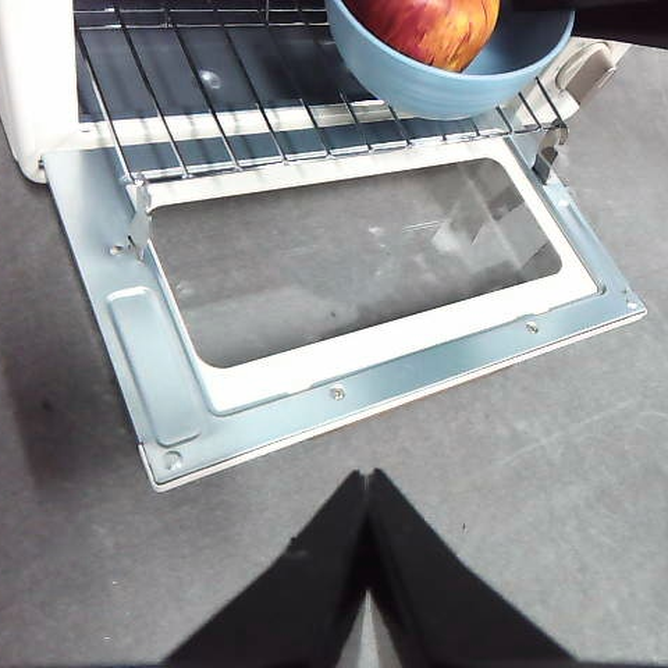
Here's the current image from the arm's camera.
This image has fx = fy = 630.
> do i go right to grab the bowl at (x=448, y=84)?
yes
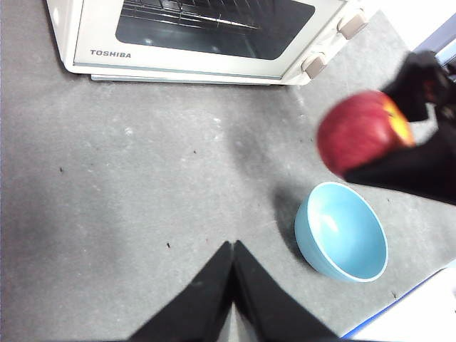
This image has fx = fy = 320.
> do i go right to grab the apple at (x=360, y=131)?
yes
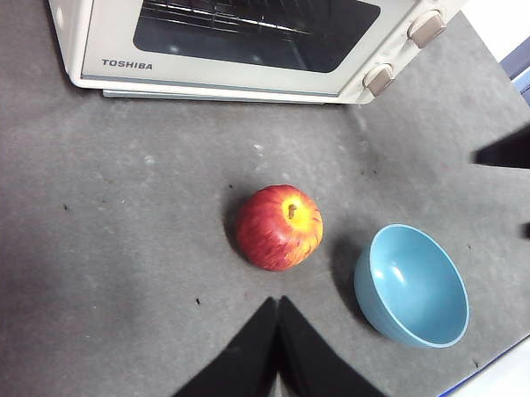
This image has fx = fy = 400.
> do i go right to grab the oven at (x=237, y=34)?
no
